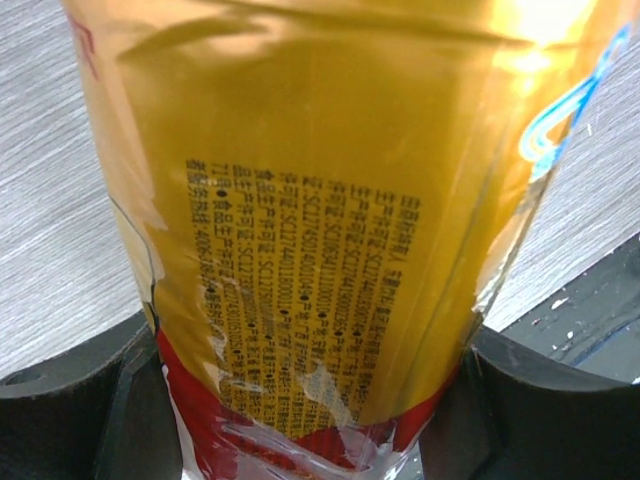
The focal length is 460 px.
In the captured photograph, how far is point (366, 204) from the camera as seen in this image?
5.5 cm

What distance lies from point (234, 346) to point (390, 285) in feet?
0.093

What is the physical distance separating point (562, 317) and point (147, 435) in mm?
348

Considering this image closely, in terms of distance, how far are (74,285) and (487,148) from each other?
0.902 feet

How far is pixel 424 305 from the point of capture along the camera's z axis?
6.4 centimetres

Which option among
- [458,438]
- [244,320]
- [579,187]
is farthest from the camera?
[579,187]

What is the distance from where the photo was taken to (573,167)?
1.151ft

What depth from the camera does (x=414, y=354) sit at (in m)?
0.071

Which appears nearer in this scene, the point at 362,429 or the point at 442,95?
the point at 442,95

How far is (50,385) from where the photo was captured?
0.070 metres

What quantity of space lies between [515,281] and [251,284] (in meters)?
0.323

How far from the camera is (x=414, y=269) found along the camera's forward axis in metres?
0.060

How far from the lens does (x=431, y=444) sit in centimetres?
11.0

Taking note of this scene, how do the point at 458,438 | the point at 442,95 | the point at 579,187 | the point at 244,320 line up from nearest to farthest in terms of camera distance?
the point at 442,95 < the point at 244,320 < the point at 458,438 < the point at 579,187

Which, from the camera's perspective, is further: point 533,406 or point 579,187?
point 579,187

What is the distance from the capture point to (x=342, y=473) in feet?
0.328

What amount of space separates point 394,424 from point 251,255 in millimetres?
47

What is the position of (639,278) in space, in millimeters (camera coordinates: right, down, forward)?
(262, 32, 374)

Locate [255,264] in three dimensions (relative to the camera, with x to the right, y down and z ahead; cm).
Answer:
(-0.9, 0.3, 6.2)

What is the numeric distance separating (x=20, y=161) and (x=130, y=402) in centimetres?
23.1

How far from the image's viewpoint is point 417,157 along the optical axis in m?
0.051

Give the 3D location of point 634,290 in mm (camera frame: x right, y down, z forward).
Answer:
(258, 41, 373)

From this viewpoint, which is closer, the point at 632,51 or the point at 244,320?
the point at 244,320
